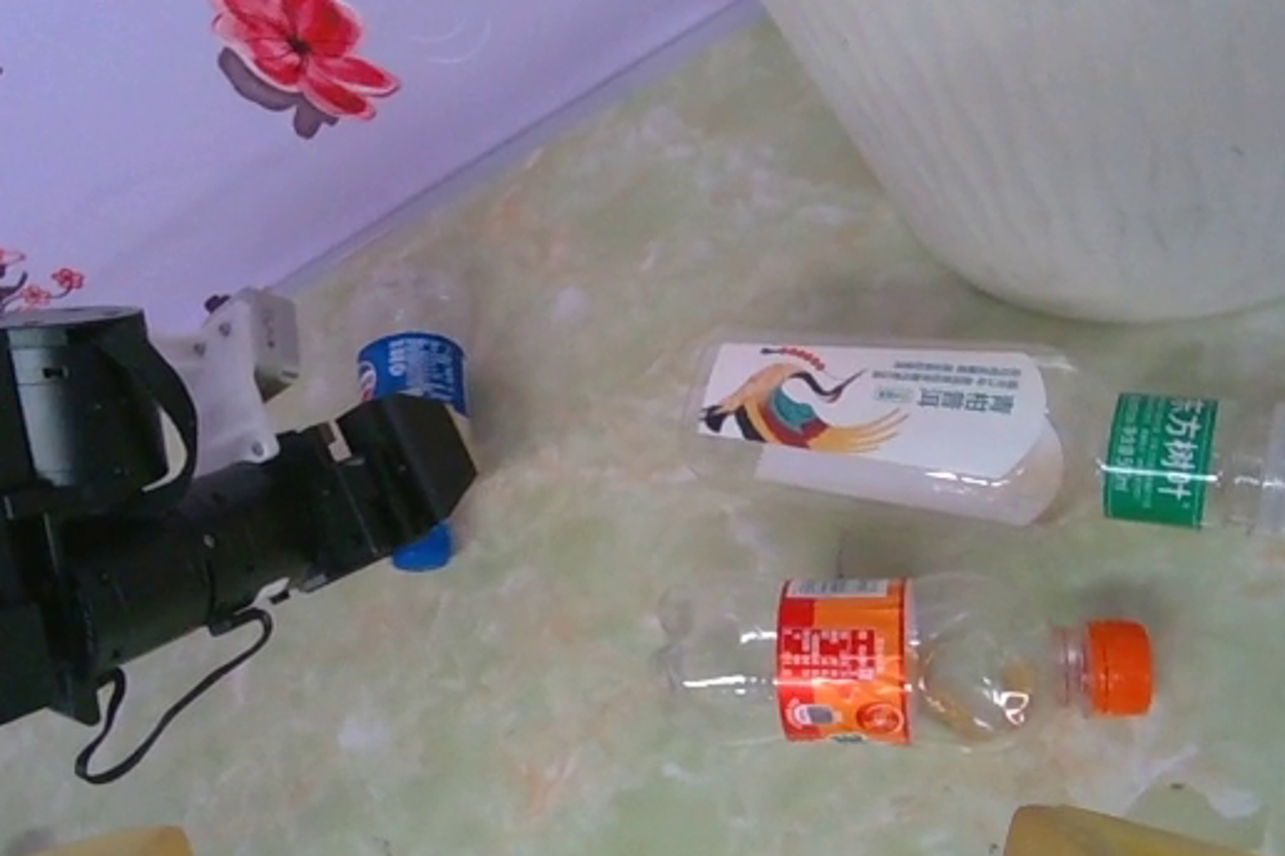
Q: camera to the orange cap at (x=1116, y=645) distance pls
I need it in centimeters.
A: Roughly 30.0 cm from the viewpoint.
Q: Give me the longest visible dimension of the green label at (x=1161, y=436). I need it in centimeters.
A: Approximately 4.0 cm.
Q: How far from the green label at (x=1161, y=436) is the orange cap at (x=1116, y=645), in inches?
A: roughly 2.6 in
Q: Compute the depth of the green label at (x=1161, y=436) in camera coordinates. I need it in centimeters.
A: Maybe 29.3 cm.
